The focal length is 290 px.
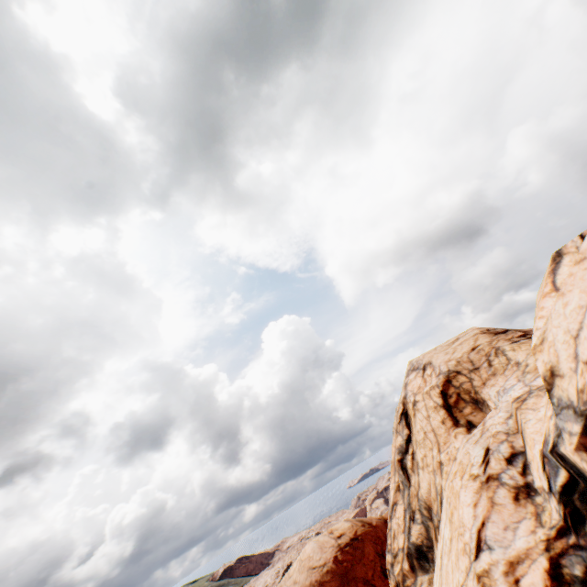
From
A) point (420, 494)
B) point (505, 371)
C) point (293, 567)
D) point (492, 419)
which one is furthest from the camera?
point (293, 567)

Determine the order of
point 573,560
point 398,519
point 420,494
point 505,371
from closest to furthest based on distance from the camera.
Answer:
point 573,560
point 505,371
point 420,494
point 398,519

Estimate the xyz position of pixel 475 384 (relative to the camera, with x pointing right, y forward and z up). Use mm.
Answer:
(7701, 12414, -3860)

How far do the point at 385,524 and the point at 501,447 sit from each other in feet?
57.5

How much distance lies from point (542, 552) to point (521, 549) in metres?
0.50

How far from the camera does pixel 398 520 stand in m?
15.3

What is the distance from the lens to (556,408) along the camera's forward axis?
20.9 feet

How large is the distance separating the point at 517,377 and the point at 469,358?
9.51 feet

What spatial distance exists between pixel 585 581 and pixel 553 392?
140 inches

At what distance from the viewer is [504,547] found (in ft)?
23.6

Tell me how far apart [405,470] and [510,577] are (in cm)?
926

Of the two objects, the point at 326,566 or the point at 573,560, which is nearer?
the point at 573,560

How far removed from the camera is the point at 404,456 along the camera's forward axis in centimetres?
1566

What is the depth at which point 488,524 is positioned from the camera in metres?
7.78

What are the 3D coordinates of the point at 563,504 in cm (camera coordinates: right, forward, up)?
(608, 660, -476)

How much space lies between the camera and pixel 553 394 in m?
6.43

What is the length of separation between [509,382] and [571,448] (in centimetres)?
491

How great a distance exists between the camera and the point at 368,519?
21953 millimetres

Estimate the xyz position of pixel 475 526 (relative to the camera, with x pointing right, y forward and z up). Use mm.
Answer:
(5026, 8102, -6418)

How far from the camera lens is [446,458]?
12289 millimetres

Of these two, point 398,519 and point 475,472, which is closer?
point 475,472

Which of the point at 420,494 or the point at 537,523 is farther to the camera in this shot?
the point at 420,494

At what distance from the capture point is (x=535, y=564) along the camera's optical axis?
642 cm
